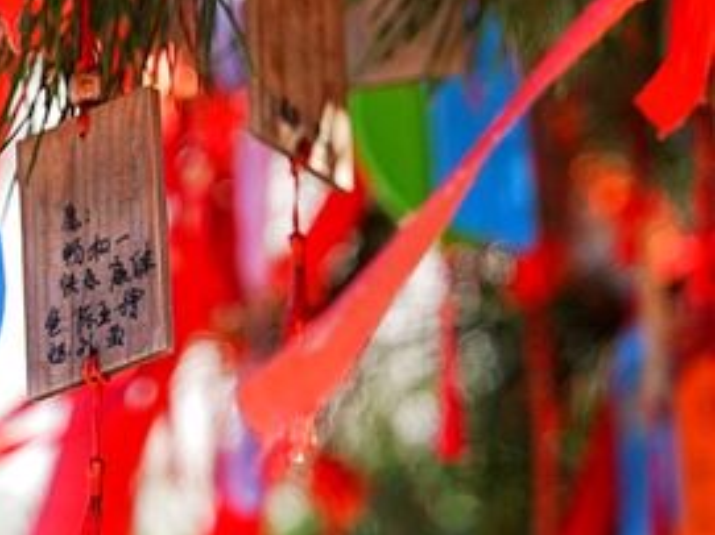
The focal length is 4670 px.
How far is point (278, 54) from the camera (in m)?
1.116
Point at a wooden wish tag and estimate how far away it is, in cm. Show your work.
Location: (96, 243)
Opposite edges: (83, 380), (106, 101)
Apparent span = sqrt((106 - 83)**2 + (380 - 101)**2) = 280 px
Real span ~ 6.1 cm
Distance from the camera = focal length * real span / apparent span = 4670 * 6.1 / 280 = 101.7 cm
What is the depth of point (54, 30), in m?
1.079
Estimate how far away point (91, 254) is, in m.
1.010
